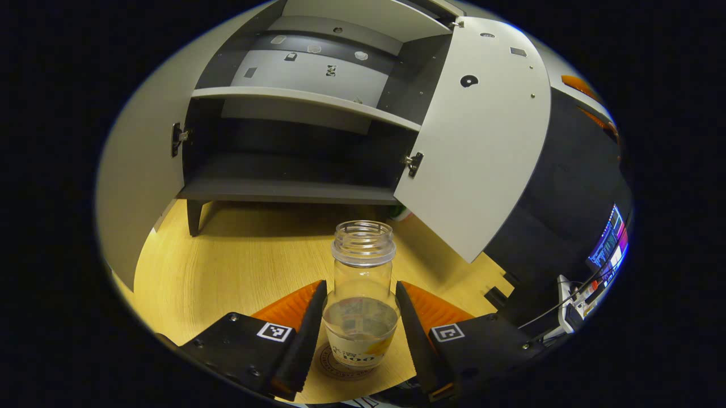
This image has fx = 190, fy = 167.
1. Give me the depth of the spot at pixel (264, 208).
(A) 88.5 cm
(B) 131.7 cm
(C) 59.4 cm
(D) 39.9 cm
(D) 39.9 cm
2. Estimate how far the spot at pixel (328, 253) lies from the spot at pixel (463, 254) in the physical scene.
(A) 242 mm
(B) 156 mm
(A) 242 mm
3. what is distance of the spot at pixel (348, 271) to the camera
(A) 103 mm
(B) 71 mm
(A) 103 mm
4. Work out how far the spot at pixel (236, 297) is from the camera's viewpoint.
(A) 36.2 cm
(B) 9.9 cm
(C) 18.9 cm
(C) 18.9 cm
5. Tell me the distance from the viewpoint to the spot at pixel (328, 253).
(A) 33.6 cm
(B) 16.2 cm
(A) 33.6 cm
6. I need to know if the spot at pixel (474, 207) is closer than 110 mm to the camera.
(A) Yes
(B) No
(B) No
